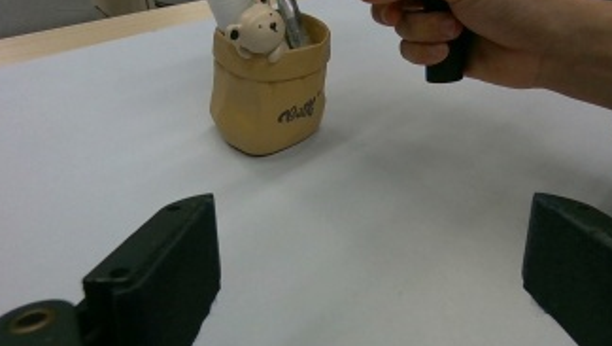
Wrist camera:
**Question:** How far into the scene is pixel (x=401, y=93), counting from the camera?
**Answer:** Roughly 38.2 centimeters.

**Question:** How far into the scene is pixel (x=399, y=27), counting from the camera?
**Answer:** Roughly 25.0 centimeters.

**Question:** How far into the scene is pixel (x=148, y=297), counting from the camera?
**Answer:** Roughly 6.8 centimeters.

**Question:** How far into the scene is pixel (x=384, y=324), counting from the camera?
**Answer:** Roughly 20.6 centimeters.

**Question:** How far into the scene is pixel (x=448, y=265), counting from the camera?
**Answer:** Roughly 23.7 centimeters.

